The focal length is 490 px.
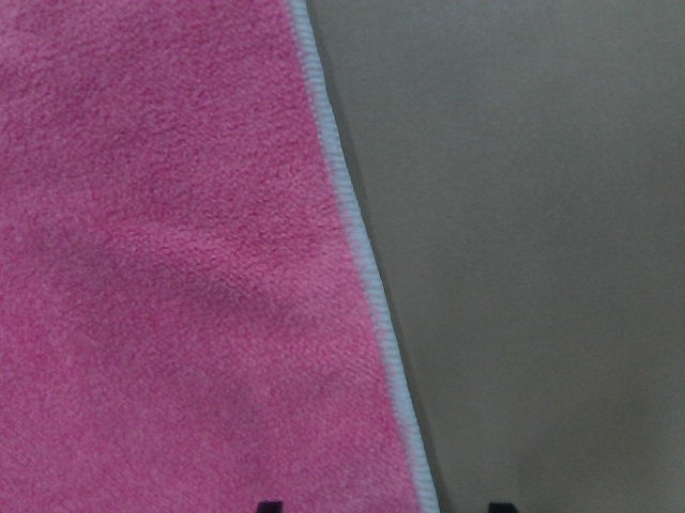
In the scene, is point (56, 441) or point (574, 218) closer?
point (574, 218)

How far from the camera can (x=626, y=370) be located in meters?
0.149

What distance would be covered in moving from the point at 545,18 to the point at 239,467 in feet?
0.574

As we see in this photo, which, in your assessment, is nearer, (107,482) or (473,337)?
(473,337)

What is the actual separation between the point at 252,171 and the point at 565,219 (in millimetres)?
100

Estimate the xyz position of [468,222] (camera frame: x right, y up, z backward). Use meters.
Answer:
(0.039, 0.010, -0.155)

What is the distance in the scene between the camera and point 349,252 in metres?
0.160

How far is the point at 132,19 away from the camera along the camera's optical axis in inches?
6.70

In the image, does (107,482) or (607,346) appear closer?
(607,346)

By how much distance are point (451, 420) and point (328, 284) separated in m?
0.059

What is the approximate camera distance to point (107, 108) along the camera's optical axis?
0.172 meters

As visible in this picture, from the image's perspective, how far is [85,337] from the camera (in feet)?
0.579

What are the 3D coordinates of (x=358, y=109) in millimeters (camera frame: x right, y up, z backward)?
(5, 47, -160)

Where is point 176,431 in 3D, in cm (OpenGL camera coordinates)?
(-5.8, -6.2, -17.2)

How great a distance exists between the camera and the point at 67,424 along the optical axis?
0.587ft

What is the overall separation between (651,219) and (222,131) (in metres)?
0.137

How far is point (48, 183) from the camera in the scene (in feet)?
0.582

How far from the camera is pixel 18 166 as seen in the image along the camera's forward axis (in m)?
0.179

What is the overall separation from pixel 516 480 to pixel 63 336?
0.162m

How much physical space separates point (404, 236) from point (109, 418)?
123 millimetres

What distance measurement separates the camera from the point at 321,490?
0.162m
